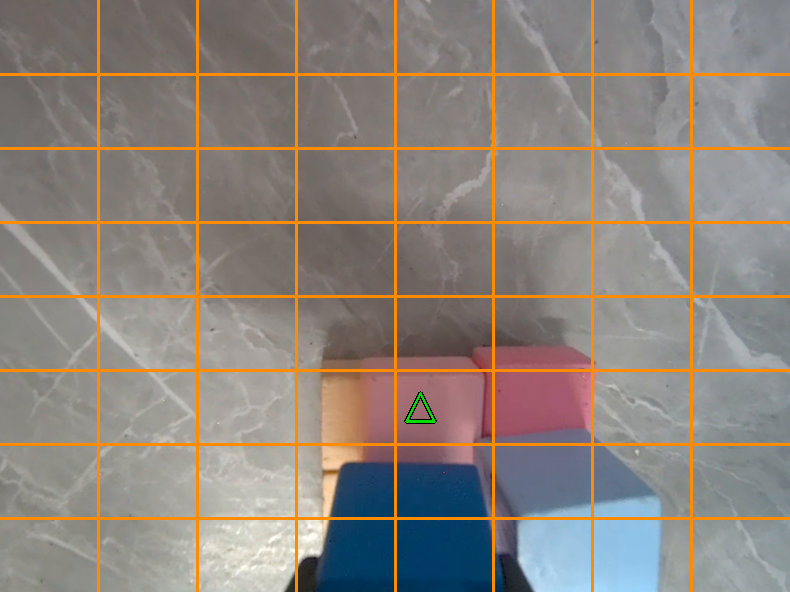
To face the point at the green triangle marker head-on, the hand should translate 0.4 centimetres right and 1.3 centimetres up.
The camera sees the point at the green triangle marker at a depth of 12.0 centimetres.
